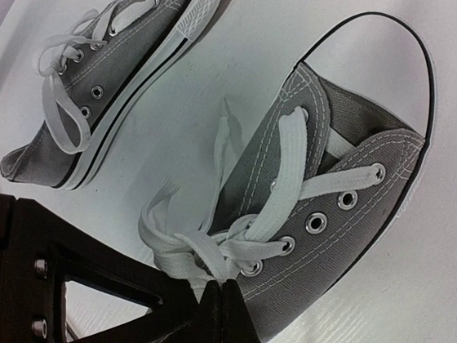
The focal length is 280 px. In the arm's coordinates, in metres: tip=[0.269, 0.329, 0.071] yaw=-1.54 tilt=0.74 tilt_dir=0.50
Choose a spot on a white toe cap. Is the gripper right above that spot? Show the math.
White toe cap: at (371, 57)
Where the gripper would land: (245, 276)
Offset right in the image ≈ 0.060 m
Offset up in the image ≈ 0.094 m
Image right, in the arm's axes = (cos(yaw), sin(yaw)) = (cos(-1.54), sin(-1.54)) = (0.031, -1.000)
Image up, in the arm's axes = (-sin(yaw), cos(yaw)) = (1.000, 0.031)
Move = offset right · image right + offset up · image up = 0.060 · (0.031, -1.000) + 0.094 · (1.000, 0.031) = (0.096, -0.057) m
Goal = tip + move = (0.269, 0.329) + (0.096, -0.057) = (0.365, 0.272) m
Distance to move = √(0.096² + (-0.057)²) = 0.112 m
Lined up (within 0.02 m)? 0.112 ≥ 0.02, so no
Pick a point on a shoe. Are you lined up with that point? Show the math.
Shoe: at (107, 61)
Where the gripper would land: (245, 276)
Offset right in the image ≈ -0.100 m
Offset up in the image ≈ 0.125 m
Image right, in the arm's axes = (cos(yaw), sin(yaw)) = (cos(-1.54), sin(-1.54)) = (0.031, -1.000)
Image up, in the arm's axes = (-sin(yaw), cos(yaw)) = (1.000, 0.031)
Move = offset right · image right + offset up · image up = -0.100 · (0.031, -1.000) + 0.125 · (1.000, 0.031) = (0.122, 0.104) m
Goal = tip + move = (0.269, 0.329) + (0.122, 0.104) = (0.391, 0.433) m
Distance to move = √(0.122² + 0.104²) = 0.160 m
Lined up (within 0.02 m)? 0.160 ≥ 0.02, so no
